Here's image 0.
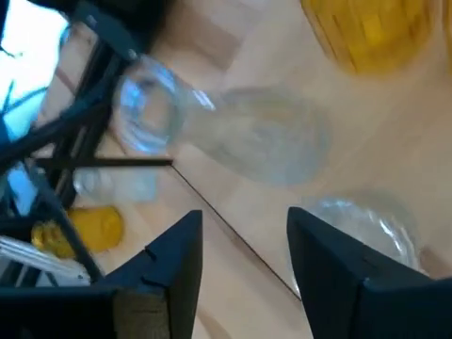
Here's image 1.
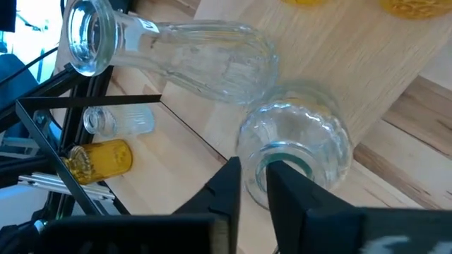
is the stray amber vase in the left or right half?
Left
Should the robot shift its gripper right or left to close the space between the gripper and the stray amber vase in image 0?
Right
